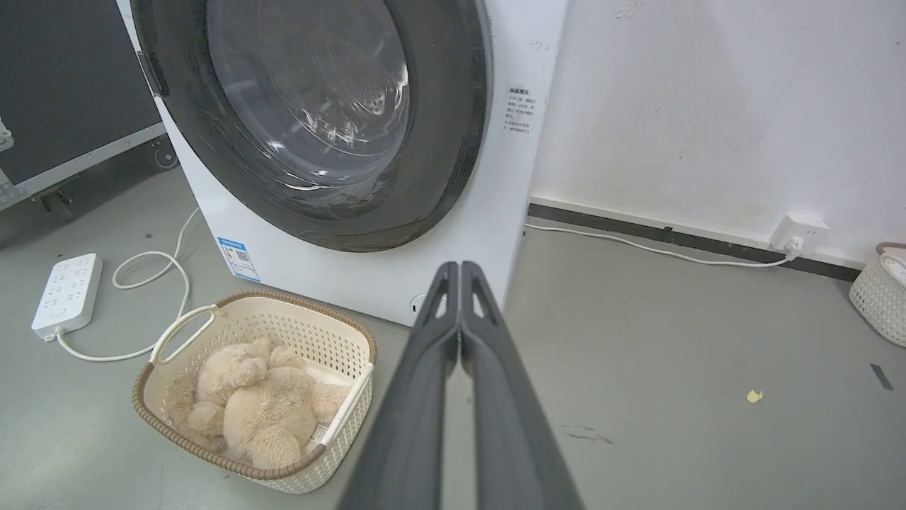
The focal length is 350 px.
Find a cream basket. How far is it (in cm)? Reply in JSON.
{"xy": [256, 314], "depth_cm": 59.8}
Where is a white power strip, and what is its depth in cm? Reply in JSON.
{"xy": [64, 312], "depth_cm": 67.4}
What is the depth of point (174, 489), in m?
0.48
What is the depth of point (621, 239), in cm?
99.3
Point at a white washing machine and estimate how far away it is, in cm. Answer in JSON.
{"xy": [350, 108], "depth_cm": 48.7}
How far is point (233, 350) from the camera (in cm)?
51.6
